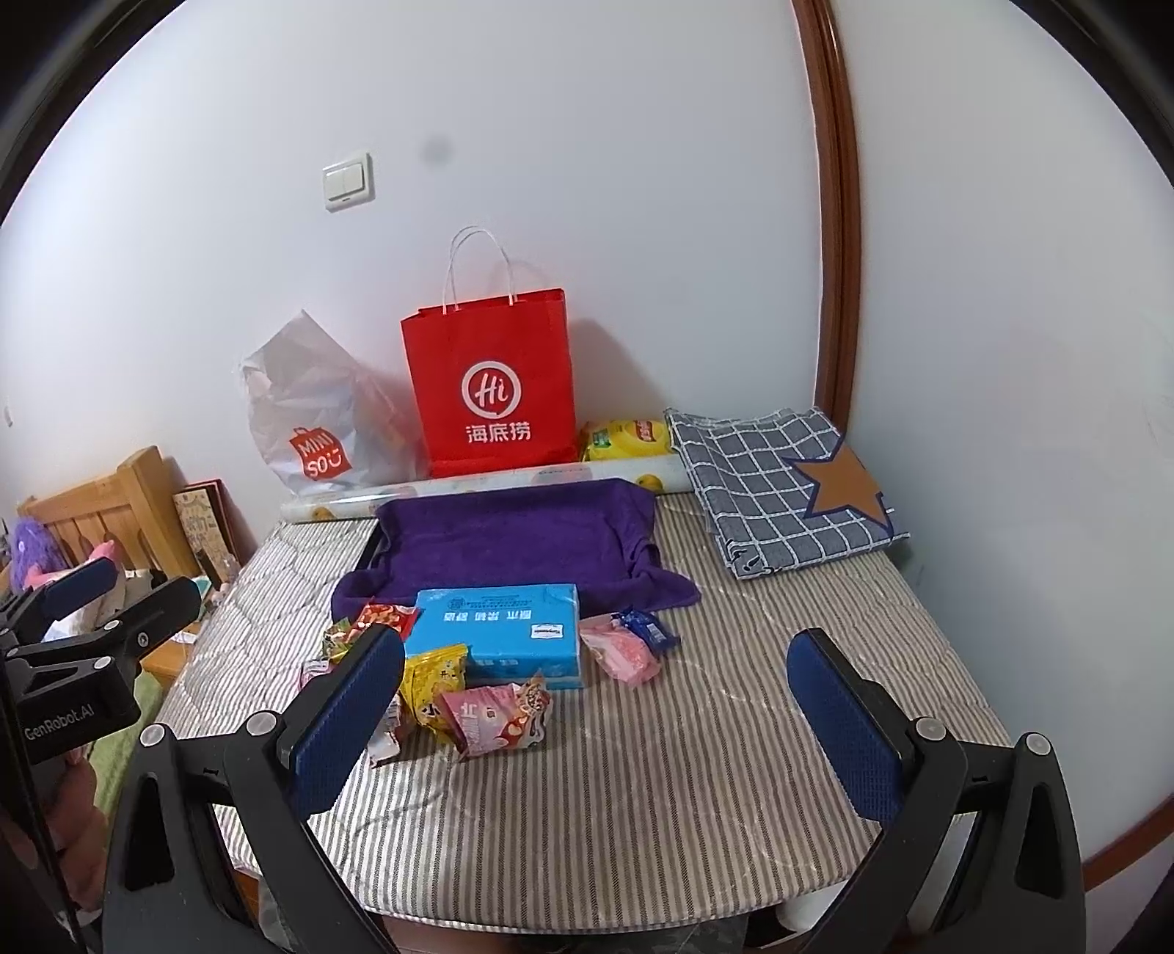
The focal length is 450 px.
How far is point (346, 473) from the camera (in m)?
0.609
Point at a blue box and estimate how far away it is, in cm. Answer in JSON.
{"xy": [515, 630], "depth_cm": 36.1}
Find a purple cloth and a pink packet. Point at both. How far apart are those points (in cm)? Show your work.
Purple cloth: pixel (585, 534), depth ≈ 55.9 cm
Pink packet: pixel (625, 657), depth ≈ 35.8 cm
Gap in the image plane ≈ 9.6 cm
Depth gap = 55.9 − 35.8 = 20.1 cm
Total distance = √(gap in the image plane² + depth gap²) = √(9.6² + 20.1²) = 22.3 cm
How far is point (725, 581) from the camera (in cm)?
48.2
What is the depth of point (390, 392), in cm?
70.8
